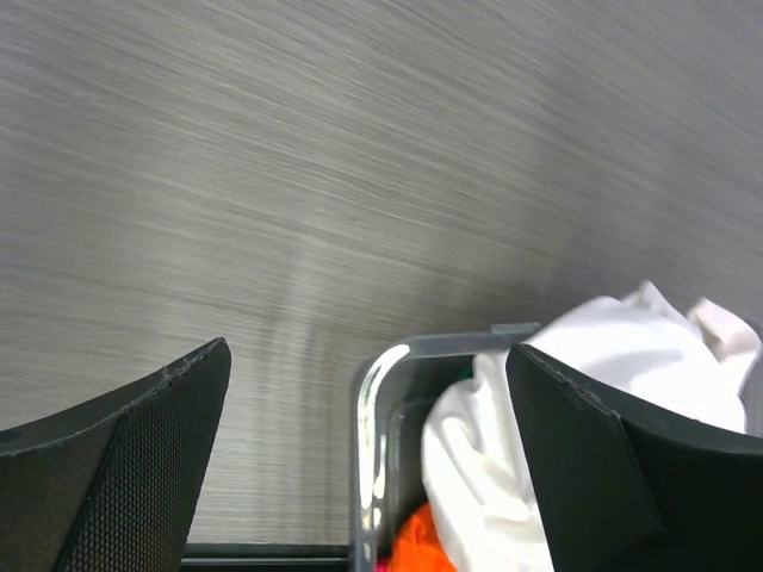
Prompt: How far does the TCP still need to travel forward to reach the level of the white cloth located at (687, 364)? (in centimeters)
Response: 6 cm

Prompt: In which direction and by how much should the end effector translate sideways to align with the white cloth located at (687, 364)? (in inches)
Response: 7 in right

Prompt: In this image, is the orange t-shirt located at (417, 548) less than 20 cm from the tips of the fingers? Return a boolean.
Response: false

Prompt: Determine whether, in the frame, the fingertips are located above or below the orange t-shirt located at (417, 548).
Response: above

